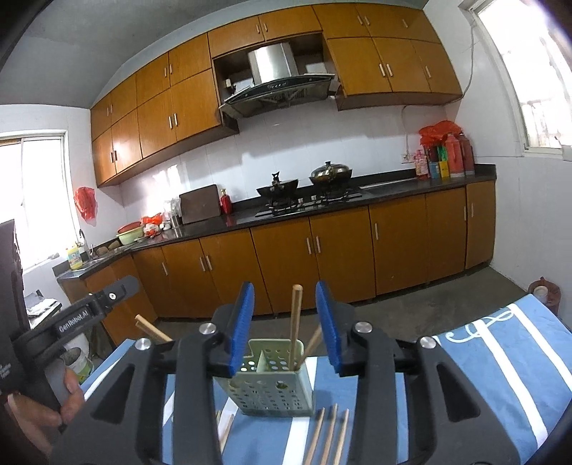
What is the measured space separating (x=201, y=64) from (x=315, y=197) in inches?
56.40

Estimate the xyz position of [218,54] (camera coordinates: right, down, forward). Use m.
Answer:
(-0.528, -1.414, 1.253)

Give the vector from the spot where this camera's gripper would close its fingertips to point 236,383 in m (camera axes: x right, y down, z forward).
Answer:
(-0.067, 0.169, 0.116)

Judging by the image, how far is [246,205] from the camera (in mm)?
1914

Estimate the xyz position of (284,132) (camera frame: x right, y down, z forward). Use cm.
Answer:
(-0.1, -85.8, 173.5)

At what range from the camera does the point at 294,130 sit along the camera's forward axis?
1.721 metres

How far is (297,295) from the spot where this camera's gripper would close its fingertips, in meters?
0.054

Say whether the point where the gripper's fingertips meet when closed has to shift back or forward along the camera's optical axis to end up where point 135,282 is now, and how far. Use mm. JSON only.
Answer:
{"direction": "forward", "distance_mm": 44}

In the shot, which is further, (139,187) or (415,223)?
(139,187)

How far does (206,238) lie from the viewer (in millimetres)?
1430

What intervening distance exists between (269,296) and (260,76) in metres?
1.642

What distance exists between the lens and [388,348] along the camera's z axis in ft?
0.220

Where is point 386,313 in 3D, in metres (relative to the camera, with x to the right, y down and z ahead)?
(0.682, 0.539, 1.291)

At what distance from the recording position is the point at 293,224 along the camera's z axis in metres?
1.346

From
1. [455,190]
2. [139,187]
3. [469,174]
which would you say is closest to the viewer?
[455,190]

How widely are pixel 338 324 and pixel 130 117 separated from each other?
227.4 centimetres

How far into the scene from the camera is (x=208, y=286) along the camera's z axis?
1536 millimetres

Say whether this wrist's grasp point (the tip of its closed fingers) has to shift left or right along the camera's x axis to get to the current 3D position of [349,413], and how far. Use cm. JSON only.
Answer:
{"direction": "right", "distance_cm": 10.1}

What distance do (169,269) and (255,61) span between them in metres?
1.769

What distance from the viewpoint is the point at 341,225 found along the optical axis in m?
1.317

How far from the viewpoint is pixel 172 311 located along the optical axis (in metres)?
1.665

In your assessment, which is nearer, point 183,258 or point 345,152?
point 183,258

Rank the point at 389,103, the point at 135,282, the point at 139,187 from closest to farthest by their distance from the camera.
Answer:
1. the point at 135,282
2. the point at 389,103
3. the point at 139,187

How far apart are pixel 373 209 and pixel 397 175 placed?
708 millimetres

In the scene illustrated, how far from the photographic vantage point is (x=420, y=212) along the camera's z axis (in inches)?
48.51

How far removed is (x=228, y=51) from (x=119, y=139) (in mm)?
1281

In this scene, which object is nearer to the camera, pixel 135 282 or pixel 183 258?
pixel 135 282
